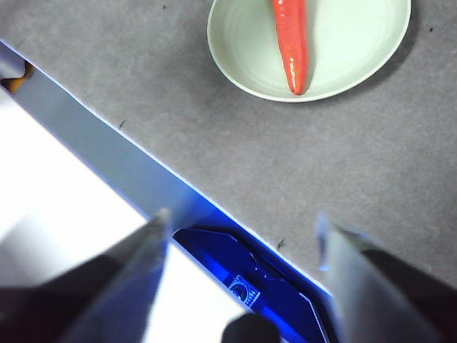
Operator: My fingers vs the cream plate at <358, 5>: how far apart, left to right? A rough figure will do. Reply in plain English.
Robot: The horizontal offset in the image from the tool tip to the cream plate at <358, 5> is 12 centimetres right.
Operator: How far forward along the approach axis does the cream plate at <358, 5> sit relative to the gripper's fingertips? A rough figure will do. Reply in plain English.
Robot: Along the gripper's pointing direction, the cream plate at <358, 5> lies ahead of the fingertips by 27 centimetres.
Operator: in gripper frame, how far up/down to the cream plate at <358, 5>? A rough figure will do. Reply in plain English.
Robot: The up/down offset of the cream plate at <358, 5> from the tool axis, in gripper coordinates, is 8 centimetres up.
